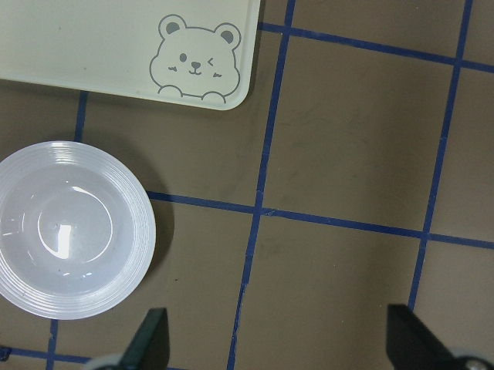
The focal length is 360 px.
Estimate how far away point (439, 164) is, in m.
0.495
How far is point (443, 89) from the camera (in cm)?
48.6
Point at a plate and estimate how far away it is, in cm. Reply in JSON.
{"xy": [78, 227], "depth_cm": 46.8}
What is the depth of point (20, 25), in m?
0.445
